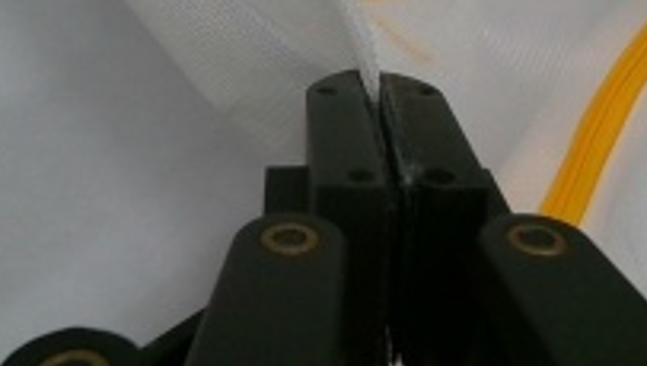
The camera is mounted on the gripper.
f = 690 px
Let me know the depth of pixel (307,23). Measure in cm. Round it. Maybe 12 cm.
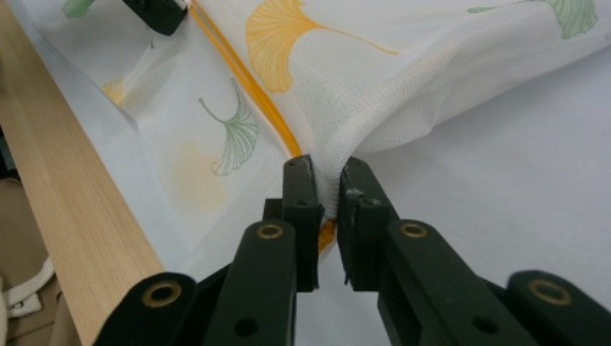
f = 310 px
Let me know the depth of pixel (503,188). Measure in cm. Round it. Maybe 14 cm.
